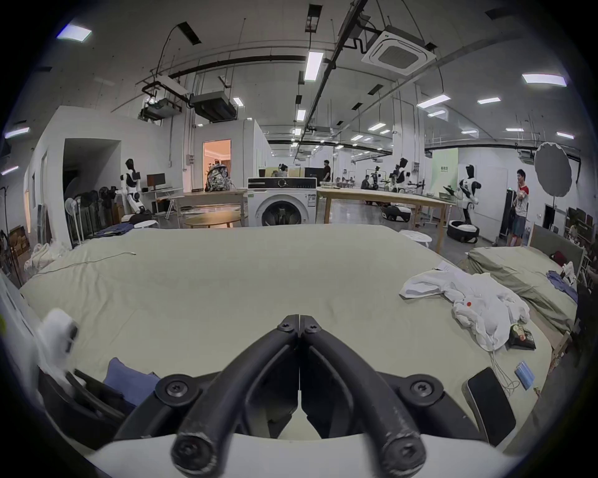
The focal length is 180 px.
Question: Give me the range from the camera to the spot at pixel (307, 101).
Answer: 7.108 m

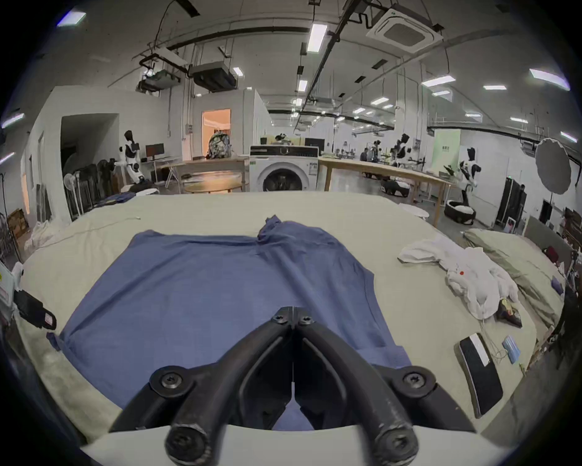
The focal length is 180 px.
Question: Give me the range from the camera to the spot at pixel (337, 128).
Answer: 6.901 m

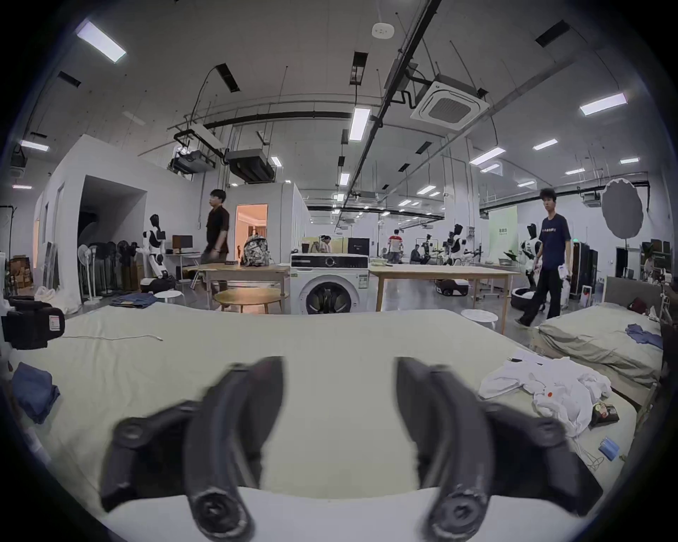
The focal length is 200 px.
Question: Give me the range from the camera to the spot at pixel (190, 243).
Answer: 4.684 m

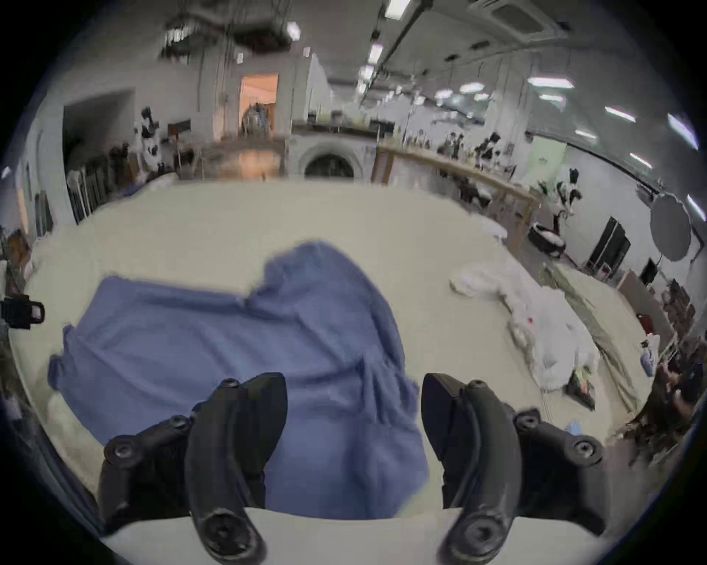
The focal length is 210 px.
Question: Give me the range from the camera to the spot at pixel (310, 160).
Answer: 1.258 m

